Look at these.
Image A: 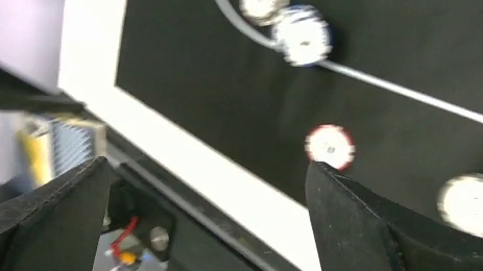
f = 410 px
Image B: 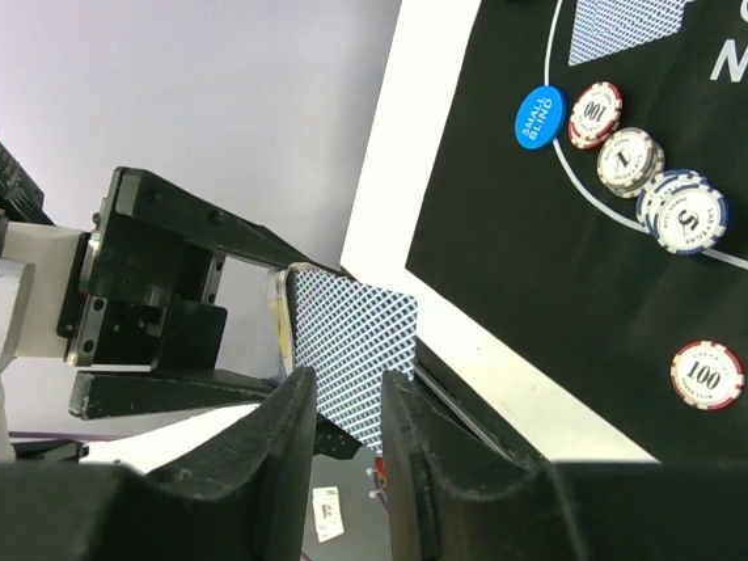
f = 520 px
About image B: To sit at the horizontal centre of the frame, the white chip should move left.
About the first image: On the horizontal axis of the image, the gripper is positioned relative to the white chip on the left.
